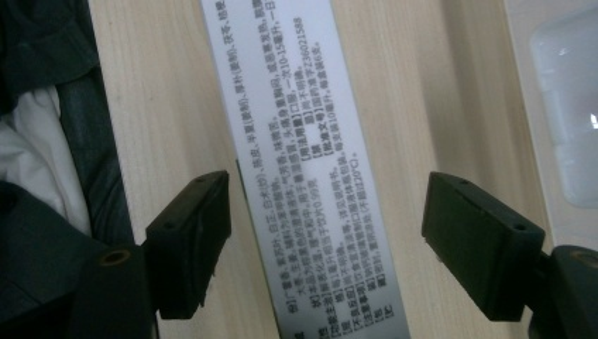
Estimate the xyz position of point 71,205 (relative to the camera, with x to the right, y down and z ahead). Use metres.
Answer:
(-0.165, 0.026, 0.222)

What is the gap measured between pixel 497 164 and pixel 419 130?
48mm

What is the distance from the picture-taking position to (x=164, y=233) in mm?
67

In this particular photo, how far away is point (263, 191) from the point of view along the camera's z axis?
6.2 centimetres

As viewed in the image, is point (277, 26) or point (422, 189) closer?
point (277, 26)

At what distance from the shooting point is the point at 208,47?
0.153m

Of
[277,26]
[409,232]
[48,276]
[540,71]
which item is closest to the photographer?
[277,26]

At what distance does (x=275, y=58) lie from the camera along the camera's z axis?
6.2cm

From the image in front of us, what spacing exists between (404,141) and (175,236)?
5.10 inches

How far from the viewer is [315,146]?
0.063 metres

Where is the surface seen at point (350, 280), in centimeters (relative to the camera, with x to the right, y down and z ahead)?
(1.1, 2.3, 6.3)

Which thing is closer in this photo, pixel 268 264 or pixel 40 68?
pixel 268 264

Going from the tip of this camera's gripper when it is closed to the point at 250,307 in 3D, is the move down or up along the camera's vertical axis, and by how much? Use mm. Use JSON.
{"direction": "down", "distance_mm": 64}

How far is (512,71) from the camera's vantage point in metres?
0.167

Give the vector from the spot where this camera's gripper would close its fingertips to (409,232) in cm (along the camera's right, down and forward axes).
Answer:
(5.0, 2.7, 5.0)

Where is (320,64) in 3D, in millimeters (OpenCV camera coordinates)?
(5, -21, 62)

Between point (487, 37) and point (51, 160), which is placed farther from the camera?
point (51, 160)

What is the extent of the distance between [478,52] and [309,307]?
168mm

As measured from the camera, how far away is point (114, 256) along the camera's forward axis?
0.219 feet

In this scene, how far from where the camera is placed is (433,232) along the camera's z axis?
10.0 cm

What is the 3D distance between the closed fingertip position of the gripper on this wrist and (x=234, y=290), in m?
0.080

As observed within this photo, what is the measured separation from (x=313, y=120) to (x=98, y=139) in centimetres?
24.3

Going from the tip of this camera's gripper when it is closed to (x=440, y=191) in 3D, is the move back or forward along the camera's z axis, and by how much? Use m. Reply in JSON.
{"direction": "back", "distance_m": 0.020}

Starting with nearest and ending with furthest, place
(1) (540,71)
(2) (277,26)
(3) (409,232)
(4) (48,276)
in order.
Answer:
(2) (277,26), (1) (540,71), (3) (409,232), (4) (48,276)

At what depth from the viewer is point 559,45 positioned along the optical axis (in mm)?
108

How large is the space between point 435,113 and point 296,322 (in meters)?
0.139

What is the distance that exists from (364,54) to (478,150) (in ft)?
0.265
